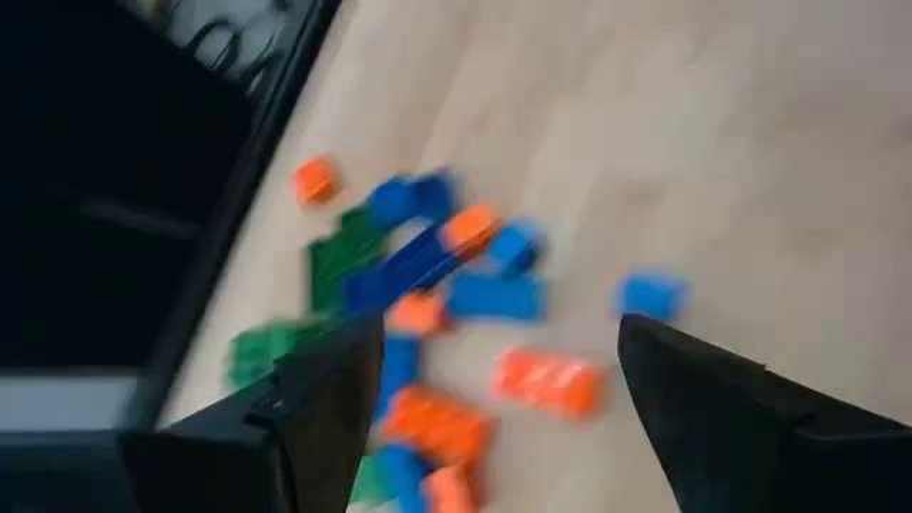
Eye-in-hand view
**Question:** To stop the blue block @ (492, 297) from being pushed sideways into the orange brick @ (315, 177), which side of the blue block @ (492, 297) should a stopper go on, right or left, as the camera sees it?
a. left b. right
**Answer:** a. left

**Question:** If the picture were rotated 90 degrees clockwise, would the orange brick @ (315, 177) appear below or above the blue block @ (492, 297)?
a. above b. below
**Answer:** a. above

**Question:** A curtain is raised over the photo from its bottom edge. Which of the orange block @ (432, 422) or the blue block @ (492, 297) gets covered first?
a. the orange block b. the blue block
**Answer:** a. the orange block

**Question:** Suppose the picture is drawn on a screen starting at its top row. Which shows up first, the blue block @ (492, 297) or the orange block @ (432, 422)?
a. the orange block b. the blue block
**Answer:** b. the blue block

